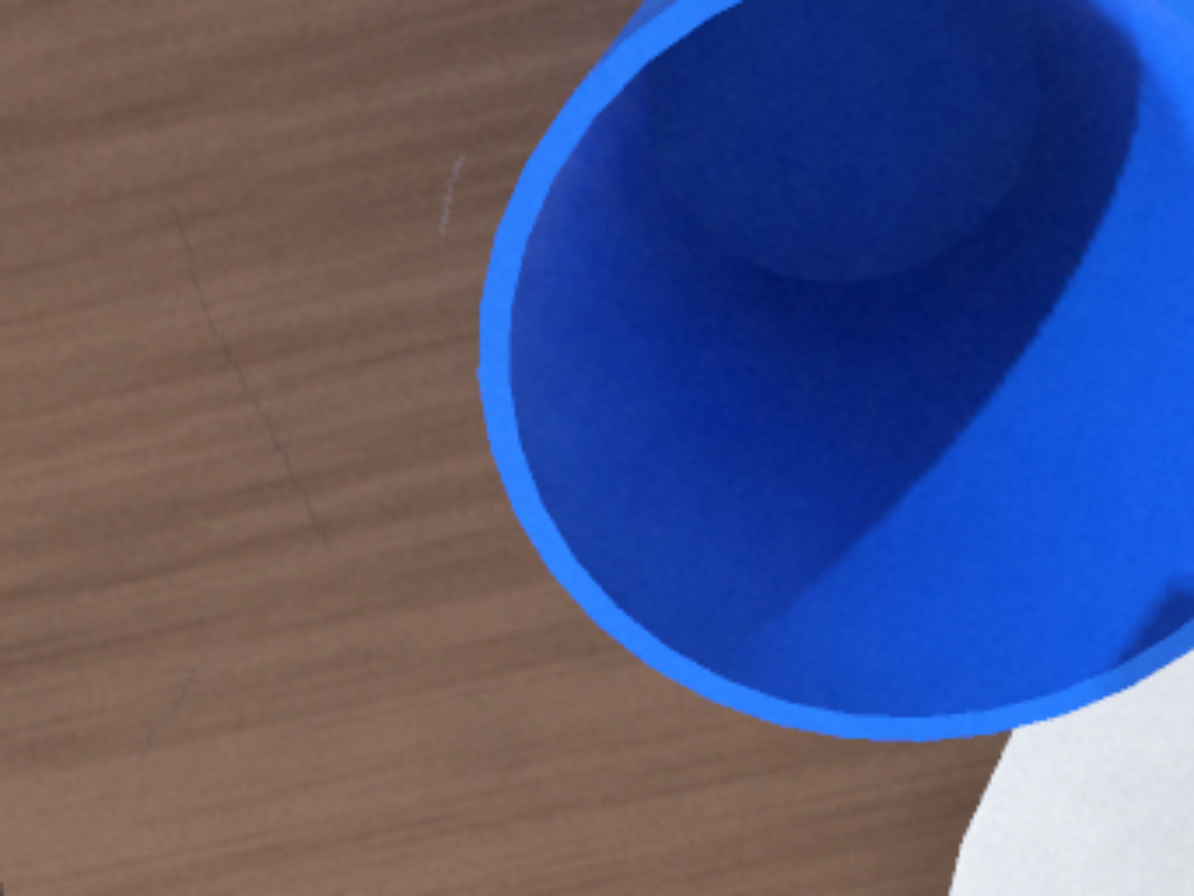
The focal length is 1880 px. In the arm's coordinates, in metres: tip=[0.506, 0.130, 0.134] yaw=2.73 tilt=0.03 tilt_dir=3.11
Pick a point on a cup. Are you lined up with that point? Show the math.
Cup: at (926, 320)
Spot straight below the gripper: (741, 74)
Offset right in the picture ≈ 0.027 m
Offset up in the picture ≈ -0.032 m
Picture right, in the arm's axes = (cos(yaw), sin(yaw)) = (cos(2.73), sin(2.73)) = (-0.916, 0.400)
Picture up, in the arm's axes = (-sin(yaw), cos(yaw)) = (-0.400, -0.916)
Move = offset right · picture right + offset up · picture up = 0.027 · (-0.916, 0.400) + (-0.032) · (-0.400, -0.916) = (-0.012, 0.040) m
Target = tip + move = (0.506, 0.130) + (-0.012, 0.040) = (0.494, 0.170) m
Distance to move = √((-0.012)² + 0.040²) = 0.042 m
Lined up (within 0.02 m)? 0.042 ≥ 0.02, so no
